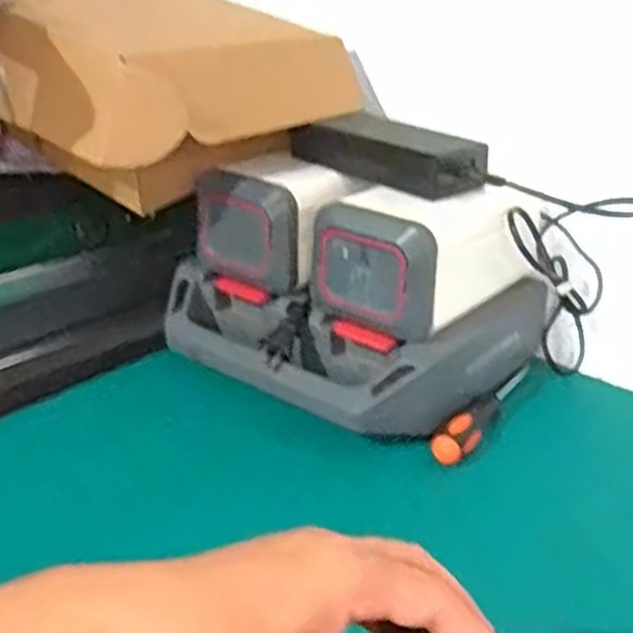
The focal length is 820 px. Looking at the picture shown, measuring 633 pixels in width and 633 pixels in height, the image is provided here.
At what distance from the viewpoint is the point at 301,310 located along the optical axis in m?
0.688

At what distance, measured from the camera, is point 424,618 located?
0.290m

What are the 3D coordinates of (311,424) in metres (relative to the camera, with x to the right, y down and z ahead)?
(-0.003, 0.084, 0.634)

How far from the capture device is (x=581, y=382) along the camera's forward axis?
0.720 metres

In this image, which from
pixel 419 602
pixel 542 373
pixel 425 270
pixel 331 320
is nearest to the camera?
pixel 419 602

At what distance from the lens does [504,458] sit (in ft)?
2.104

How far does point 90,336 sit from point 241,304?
6.76 inches

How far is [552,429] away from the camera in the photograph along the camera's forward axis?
668mm

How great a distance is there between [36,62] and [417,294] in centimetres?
35.6

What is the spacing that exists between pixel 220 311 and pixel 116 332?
0.138m

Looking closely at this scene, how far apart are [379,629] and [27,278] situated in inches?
19.92

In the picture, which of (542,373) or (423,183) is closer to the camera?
(423,183)

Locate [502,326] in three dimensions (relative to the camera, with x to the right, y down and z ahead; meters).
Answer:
(0.156, 0.008, 0.674)

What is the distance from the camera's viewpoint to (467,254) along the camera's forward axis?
2.097ft

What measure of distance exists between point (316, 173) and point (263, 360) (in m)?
0.166

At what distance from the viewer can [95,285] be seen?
773 mm

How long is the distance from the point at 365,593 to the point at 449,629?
0.044 metres

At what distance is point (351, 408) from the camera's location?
0.613 meters

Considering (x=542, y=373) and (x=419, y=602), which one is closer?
(x=419, y=602)

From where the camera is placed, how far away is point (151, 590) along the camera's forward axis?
26.8 cm

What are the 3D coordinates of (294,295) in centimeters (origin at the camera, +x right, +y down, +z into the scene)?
(-1.8, -1.8, 69.5)

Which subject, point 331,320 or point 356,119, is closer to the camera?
point 331,320

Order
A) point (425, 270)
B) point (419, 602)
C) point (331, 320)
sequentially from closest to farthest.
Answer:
point (419, 602) < point (425, 270) < point (331, 320)
